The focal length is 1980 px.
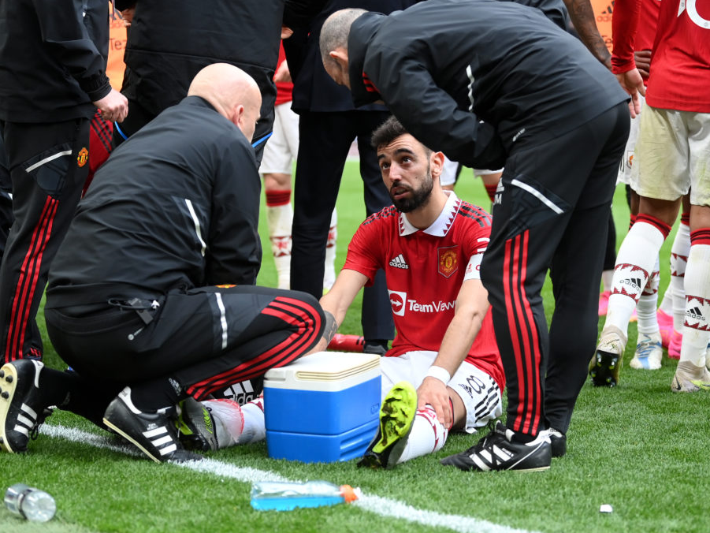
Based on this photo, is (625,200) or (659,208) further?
(625,200)

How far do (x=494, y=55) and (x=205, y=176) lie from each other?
108 cm

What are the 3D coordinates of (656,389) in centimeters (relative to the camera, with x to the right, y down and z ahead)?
(137, 56, 902)

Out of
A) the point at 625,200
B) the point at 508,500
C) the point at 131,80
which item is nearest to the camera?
the point at 508,500

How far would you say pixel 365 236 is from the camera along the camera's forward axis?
834cm

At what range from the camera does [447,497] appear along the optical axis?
5681 mm

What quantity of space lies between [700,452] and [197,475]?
1826 mm

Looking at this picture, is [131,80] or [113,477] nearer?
[113,477]

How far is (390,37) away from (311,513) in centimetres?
166

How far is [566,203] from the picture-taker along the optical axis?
6.15m

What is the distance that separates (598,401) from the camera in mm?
8559

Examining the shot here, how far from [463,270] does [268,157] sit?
7.21 m

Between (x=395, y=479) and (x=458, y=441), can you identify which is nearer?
(x=395, y=479)

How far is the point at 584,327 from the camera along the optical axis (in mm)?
6793

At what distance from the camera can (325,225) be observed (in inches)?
391

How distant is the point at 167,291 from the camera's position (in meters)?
6.52

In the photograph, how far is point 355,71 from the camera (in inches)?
258

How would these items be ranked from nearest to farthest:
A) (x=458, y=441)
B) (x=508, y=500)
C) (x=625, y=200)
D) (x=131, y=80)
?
(x=508, y=500) < (x=458, y=441) < (x=131, y=80) < (x=625, y=200)

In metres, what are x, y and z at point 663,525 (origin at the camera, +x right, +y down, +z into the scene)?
(0.82, 0.68, 5.23)

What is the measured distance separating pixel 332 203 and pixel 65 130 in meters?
2.26

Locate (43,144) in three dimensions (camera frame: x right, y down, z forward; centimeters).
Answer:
(-125, -49, 796)

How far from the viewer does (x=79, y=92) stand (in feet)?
26.4

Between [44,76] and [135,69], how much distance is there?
0.72 meters
